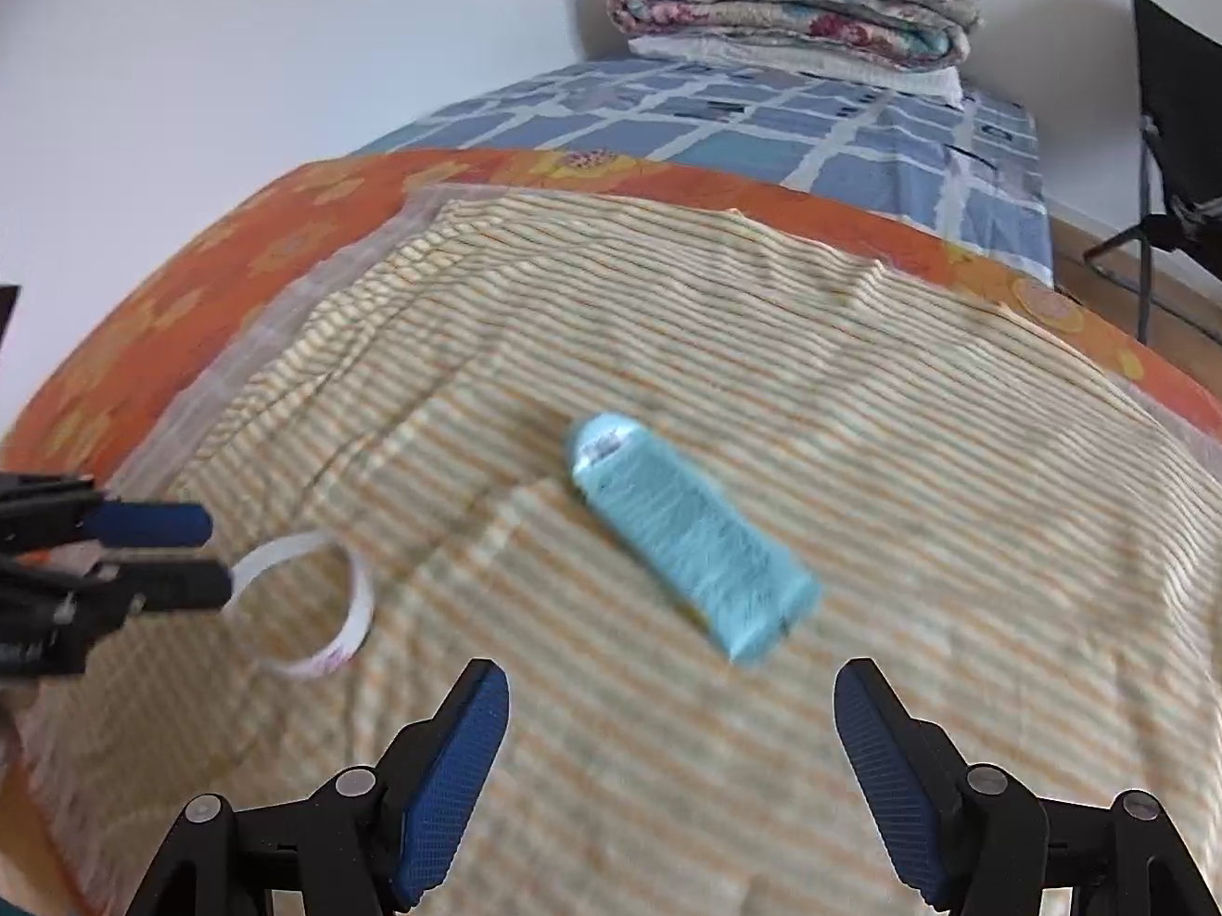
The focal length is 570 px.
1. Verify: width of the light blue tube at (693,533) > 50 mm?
no
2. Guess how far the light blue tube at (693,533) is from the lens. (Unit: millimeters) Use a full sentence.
As far as I can tell, the light blue tube at (693,533) is 186 mm from the camera.
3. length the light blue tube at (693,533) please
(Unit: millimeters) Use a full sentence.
Along its longest axis, the light blue tube at (693,533) measures 101 mm.
